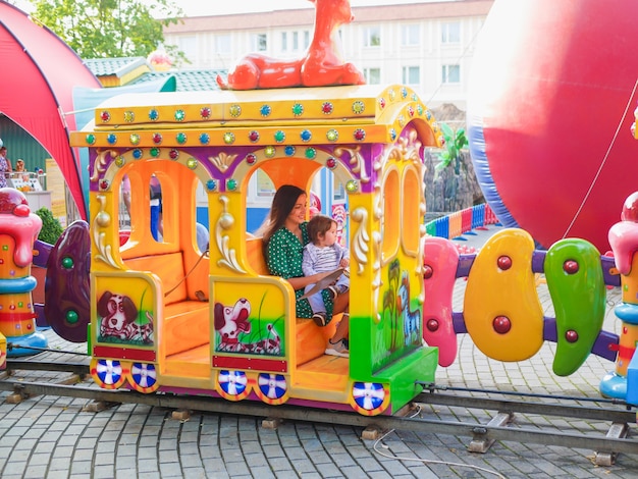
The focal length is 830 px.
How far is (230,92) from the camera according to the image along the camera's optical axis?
5.61m

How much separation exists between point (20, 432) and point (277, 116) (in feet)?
8.67

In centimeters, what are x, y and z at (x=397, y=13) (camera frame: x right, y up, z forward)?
(451, 1288, 4741)

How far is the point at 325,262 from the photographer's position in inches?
230

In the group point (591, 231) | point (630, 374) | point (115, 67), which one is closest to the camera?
point (630, 374)

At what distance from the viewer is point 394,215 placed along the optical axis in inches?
222

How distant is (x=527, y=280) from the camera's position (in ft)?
19.7

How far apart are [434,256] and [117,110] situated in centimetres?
256

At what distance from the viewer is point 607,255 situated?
624 centimetres

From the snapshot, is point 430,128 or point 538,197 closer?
point 430,128

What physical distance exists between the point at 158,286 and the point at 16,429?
1.31 metres

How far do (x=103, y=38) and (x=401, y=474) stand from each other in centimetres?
2640

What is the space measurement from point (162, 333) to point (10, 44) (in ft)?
33.6

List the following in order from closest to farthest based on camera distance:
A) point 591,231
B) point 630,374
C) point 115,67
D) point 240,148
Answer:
point 630,374, point 240,148, point 591,231, point 115,67

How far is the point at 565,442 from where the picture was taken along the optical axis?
4.76 metres

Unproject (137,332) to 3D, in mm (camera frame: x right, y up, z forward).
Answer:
(-1245, -638, 5688)

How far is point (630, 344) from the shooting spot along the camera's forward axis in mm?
5637

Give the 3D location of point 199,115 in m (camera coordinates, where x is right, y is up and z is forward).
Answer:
(-0.78, 0.80, 5.39)

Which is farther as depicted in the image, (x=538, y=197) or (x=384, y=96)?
(x=538, y=197)

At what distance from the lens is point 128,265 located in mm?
6184

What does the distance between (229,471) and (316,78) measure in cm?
254

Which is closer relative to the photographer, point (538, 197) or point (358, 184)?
point (358, 184)

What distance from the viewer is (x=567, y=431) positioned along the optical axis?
5.32 metres
